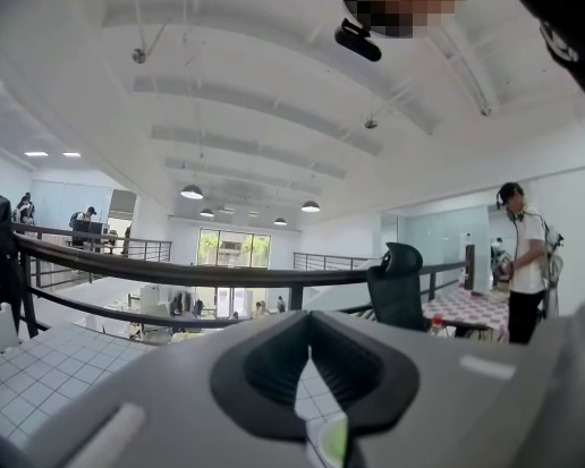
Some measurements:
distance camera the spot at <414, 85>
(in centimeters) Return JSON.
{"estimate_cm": 169.3}

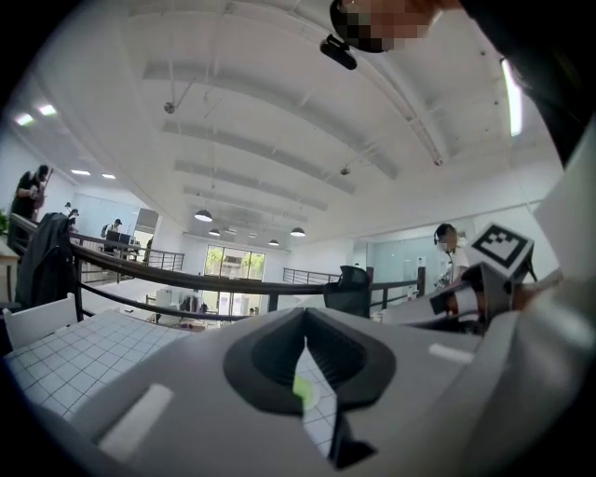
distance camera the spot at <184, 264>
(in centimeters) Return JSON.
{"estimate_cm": 472.3}

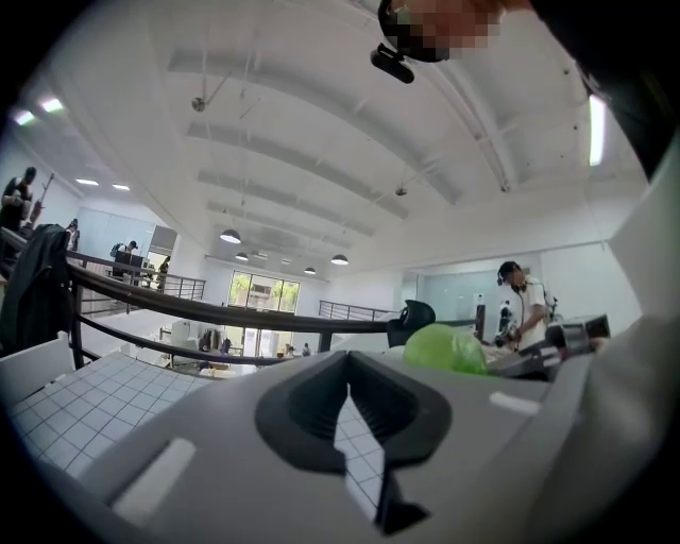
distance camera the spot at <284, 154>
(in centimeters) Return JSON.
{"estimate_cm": 258.4}

